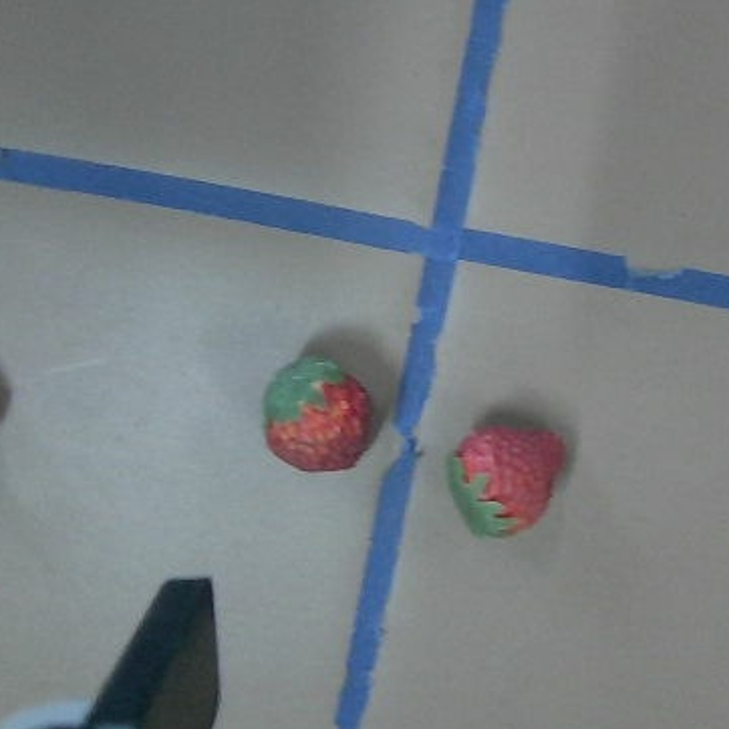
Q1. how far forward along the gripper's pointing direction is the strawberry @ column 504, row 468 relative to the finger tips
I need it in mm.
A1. Close to 102 millimetres.

